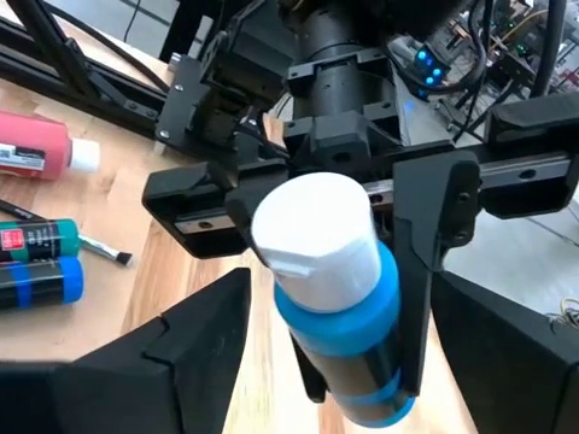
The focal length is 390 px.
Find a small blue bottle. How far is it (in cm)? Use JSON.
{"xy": [325, 254], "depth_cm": 8.1}
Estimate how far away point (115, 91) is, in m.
0.422
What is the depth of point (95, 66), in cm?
44.9
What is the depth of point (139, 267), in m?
0.338
